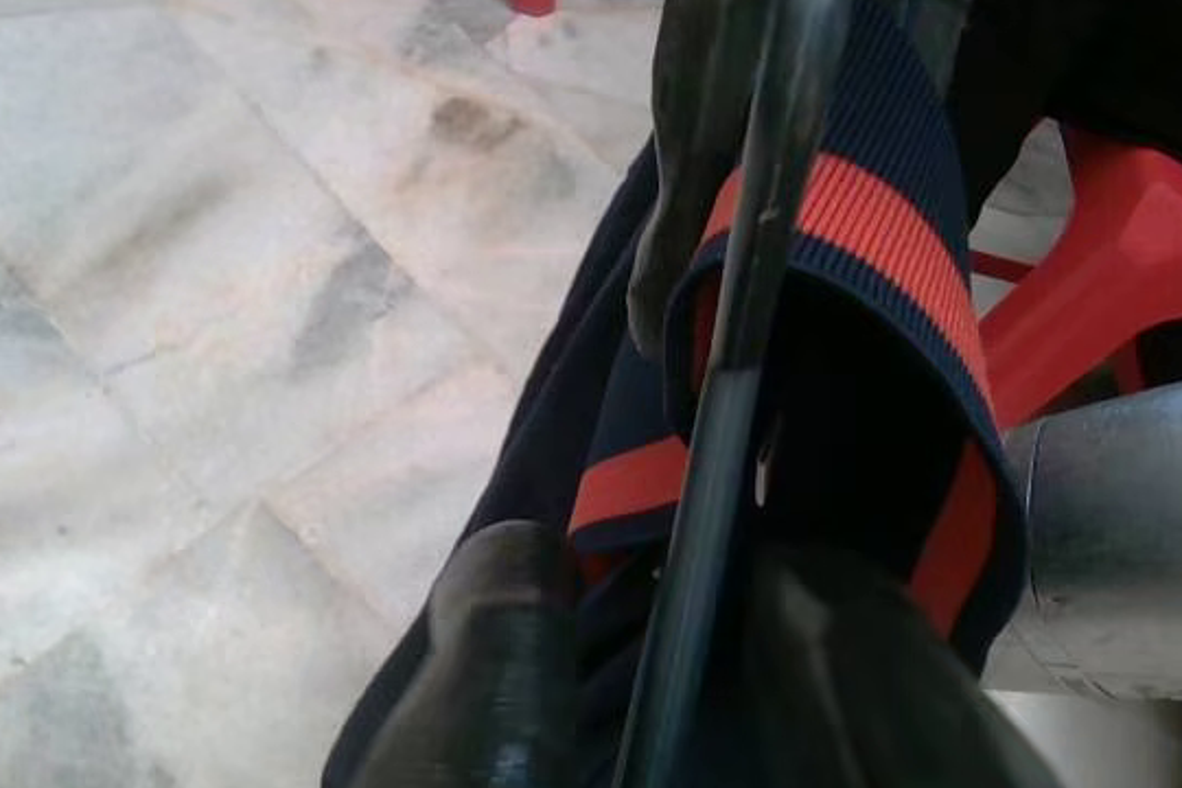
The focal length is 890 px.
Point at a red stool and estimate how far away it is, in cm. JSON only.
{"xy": [1156, 248], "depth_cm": 63.2}
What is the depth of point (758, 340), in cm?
7.8
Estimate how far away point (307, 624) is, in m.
0.780
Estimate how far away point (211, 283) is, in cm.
92.0
